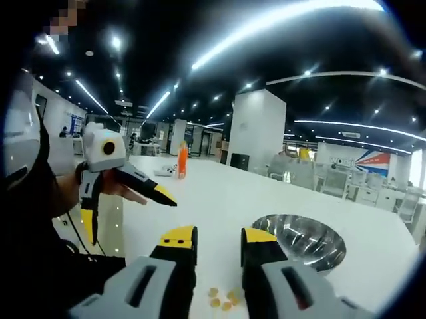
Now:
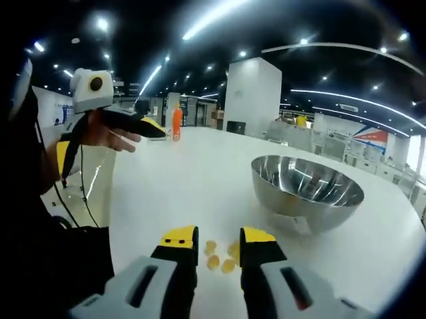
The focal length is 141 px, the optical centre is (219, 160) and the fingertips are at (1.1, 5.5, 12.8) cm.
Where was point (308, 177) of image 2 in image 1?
[300, 235]
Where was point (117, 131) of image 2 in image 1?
[130, 188]
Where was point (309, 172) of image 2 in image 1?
[301, 231]
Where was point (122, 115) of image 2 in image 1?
[136, 180]
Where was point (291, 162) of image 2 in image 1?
[286, 222]
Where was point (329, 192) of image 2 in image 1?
[317, 248]
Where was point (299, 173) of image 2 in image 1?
[293, 231]
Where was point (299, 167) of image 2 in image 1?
[293, 226]
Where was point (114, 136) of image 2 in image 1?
[127, 190]
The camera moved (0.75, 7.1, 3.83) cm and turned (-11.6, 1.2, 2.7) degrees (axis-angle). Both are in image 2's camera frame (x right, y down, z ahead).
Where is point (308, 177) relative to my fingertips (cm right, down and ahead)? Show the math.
Same point in image 1: (300, 235)
Lens distortion: too large to triangulate
Depth ≈ 23.5 cm
Right of the camera ≈ 17.5 cm
Down from the camera ≈ 3.3 cm
Offset = (right, down, depth) - fingertips = (17.5, 3.3, 23.5) - (1.1, 5.5, 12.8) = (16.4, -2.2, 10.7) cm
Would the fingertips close on that exact spot? no
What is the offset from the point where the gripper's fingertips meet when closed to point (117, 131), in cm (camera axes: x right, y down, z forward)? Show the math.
Same point in image 1: (130, 188)
Lens distortion: too large to triangulate
Depth ≈ 20.9 cm
Right of the camera ≈ -19.1 cm
Down from the camera ≈ -5.4 cm
Offset = (right, down, depth) - fingertips = (-19.1, -5.4, 20.9) - (1.1, 5.5, 12.8) = (-20.2, -10.9, 8.1) cm
Would the fingertips close on that exact spot? no
